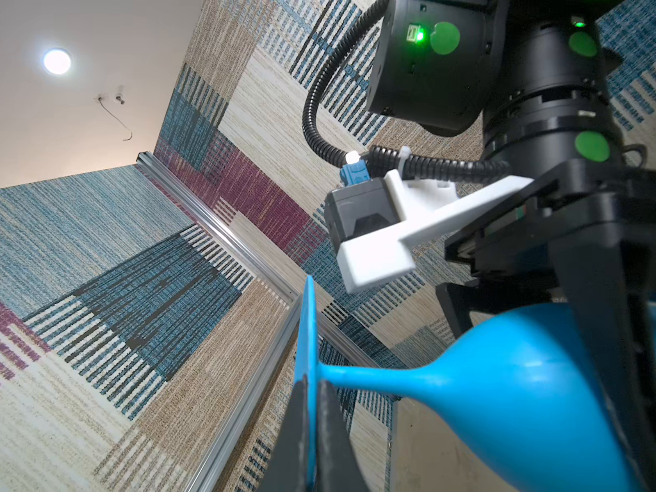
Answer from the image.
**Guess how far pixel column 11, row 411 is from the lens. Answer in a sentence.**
Relative to the camera, pixel column 11, row 411 sits at a depth of 0.330 meters.

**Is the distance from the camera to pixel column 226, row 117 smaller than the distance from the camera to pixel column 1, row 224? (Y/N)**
N.

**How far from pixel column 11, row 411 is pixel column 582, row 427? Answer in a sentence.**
In the real scene, pixel column 582, row 427 and pixel column 11, row 411 are separated by 0.553 meters, point to point.

